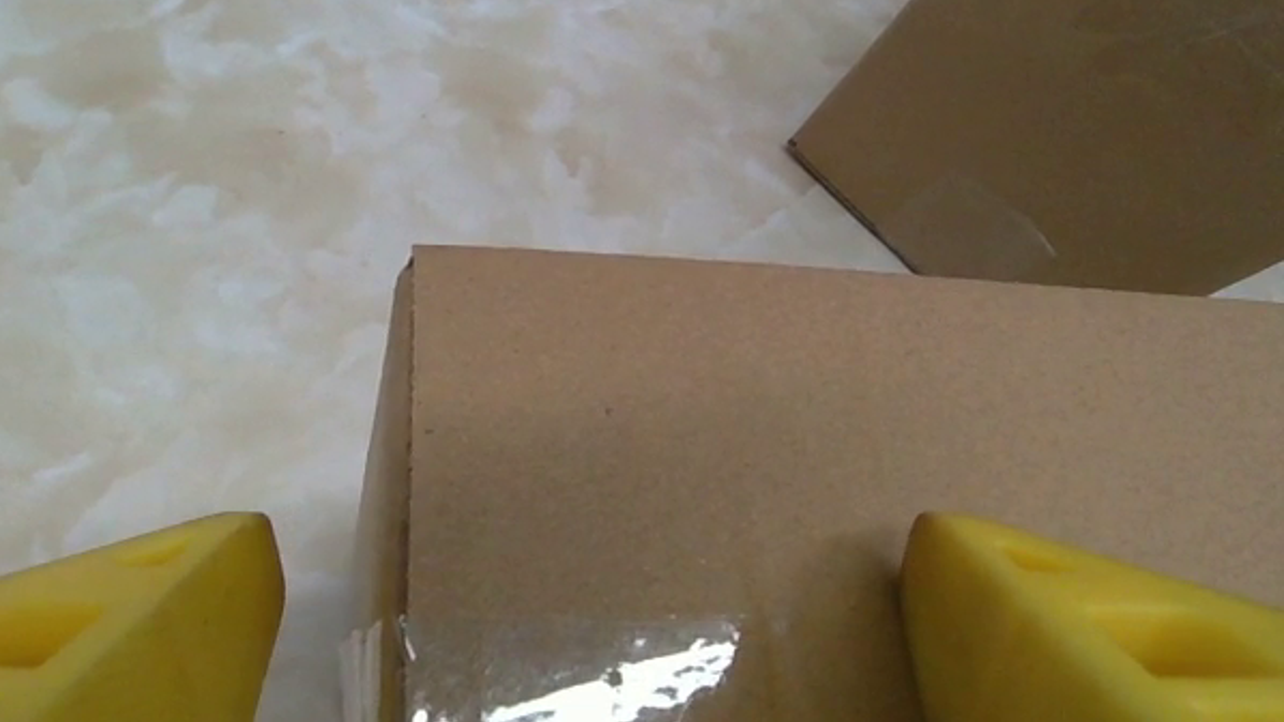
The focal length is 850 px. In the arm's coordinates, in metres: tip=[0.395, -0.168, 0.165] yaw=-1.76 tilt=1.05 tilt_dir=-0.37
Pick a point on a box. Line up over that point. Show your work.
Box: pixel (1066, 114)
Going straight down, the gripper lands at: (590, 560)
Error right in the picture ≈ 0.170 m
Error up in the picture ≈ 0.155 m
Picture right, in the arm's axes = (cos(yaw), sin(yaw)) = (cos(-1.76), sin(-1.76)) = (-0.188, -0.982)
Picture up, in the arm's axes = (-sin(yaw), cos(yaw)) = (0.982, -0.188)
Move = error right · picture right + error up · picture up = 0.170 · (-0.188, -0.982) + 0.155 · (0.982, -0.188) = (0.120, -0.196) m
Target = tip + move = (0.395, -0.168) + (0.120, -0.196) = (0.515, -0.364) m
Length of the move = √(0.120² + (-0.196)²) = 0.230 m
Lined up before the move (within 0.02 m)? 0.230 ≥ 0.02, so no
